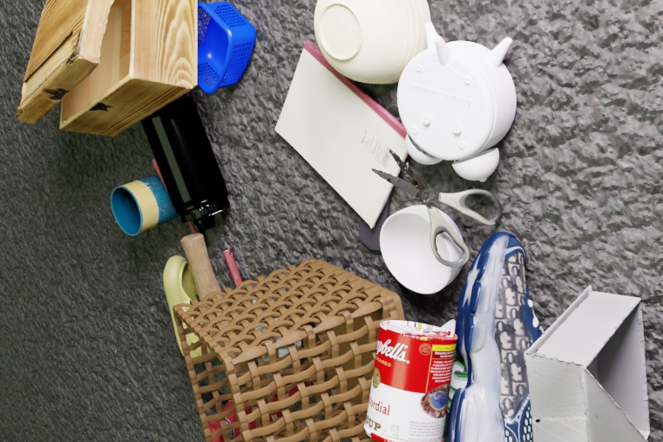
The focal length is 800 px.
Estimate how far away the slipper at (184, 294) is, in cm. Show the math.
Edges: (172, 255), (195, 355)
True size across the line of sight ≈ 16.9 cm
Apparent size = √((195 − 172)² + (355 − 255)²) = 103 px
Depth = focal length × true size ÷ apparent size = 800 × 16.9 ÷ 103 = 131.3 cm
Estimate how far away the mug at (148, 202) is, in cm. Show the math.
Edges: (114, 217), (168, 193)
True size across the line of sight ≈ 9.7 cm
Apparent size = √((168 − 114)² + (217 − 193)²) = 59 px
Depth = focal length × true size ÷ apparent size = 800 × 9.7 ÷ 59 = 131.5 cm
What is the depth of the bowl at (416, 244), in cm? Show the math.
Edges: (420, 204), (420, 294)
True size across the line of sight ≈ 10.7 cm
Apparent size = 294 − 204 = 90 px
Depth = focal length × true size ÷ apparent size = 800 × 10.7 ÷ 90 = 95.1 cm
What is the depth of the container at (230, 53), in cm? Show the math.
Edges: (213, 2), (213, 93)
True size across the line of sight ≈ 12.7 cm
Apparent size = 93 − 2 = 91 px
Depth = focal length × true size ÷ apparent size = 800 × 12.7 ÷ 91 = 111.6 cm
